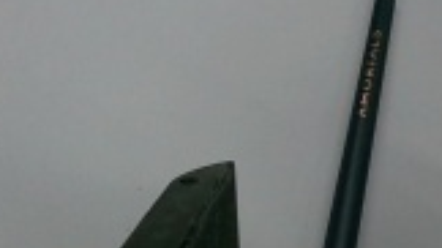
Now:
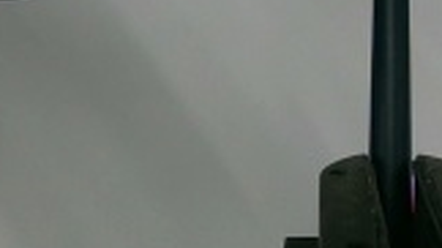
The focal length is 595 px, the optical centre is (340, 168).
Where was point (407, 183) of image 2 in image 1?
on the gripper
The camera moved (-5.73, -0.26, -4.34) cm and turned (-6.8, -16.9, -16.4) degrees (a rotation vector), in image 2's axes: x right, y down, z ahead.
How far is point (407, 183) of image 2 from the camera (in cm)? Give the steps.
Same point in image 1: it moves with the camera, so can't triangulate
Depth ≈ 9.3 cm
